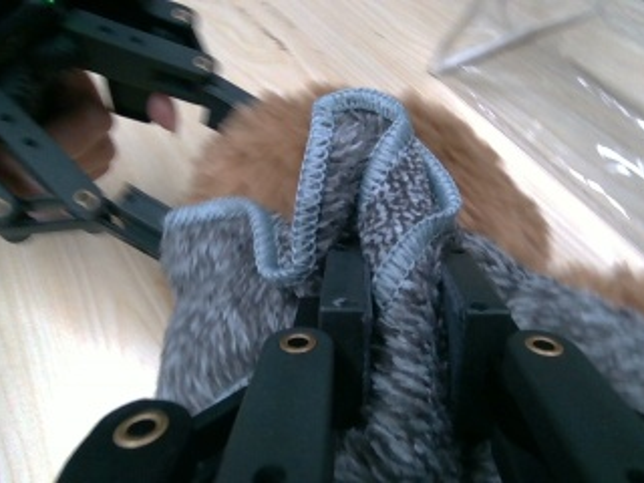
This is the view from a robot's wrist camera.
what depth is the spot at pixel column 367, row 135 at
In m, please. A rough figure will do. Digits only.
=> 0.11
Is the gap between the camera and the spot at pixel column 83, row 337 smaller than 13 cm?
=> no
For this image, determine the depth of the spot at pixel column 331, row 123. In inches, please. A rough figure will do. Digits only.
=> 4
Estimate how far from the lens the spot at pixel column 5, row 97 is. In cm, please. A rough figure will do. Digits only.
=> 14
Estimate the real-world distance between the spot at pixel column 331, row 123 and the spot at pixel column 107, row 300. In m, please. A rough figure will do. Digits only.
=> 0.19
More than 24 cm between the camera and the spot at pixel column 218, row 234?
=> no
